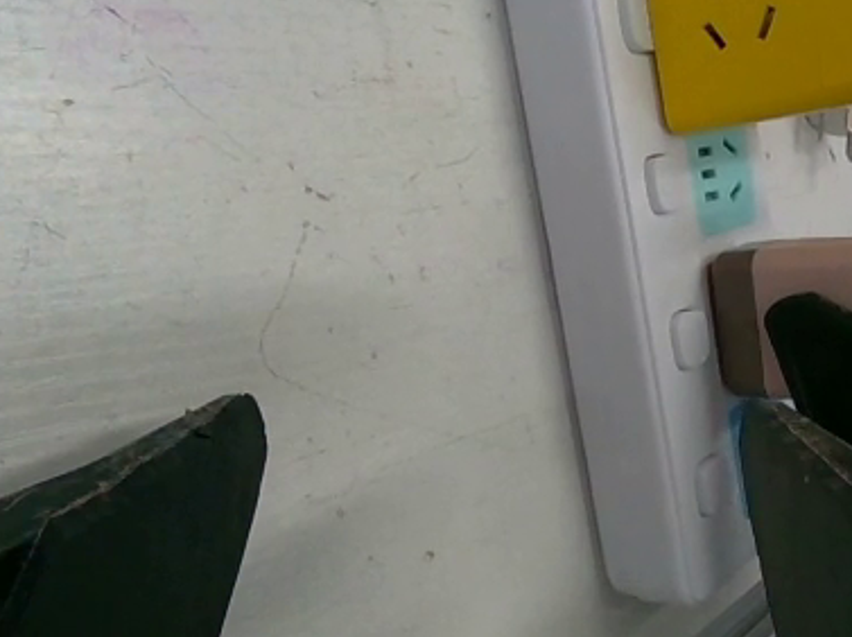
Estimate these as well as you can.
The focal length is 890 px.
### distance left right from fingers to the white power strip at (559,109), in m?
0.012 m to the right.

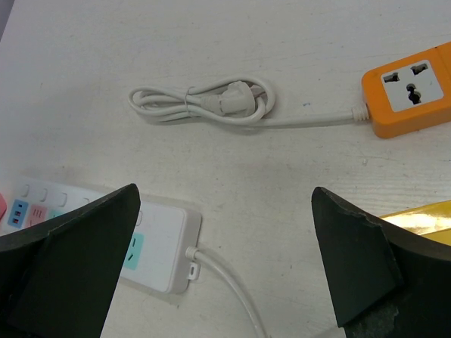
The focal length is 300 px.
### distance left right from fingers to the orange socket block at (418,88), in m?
0.137 m to the right.

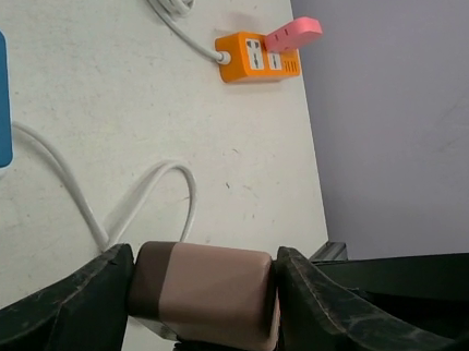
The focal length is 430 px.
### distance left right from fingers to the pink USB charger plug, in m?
0.001 m to the right.

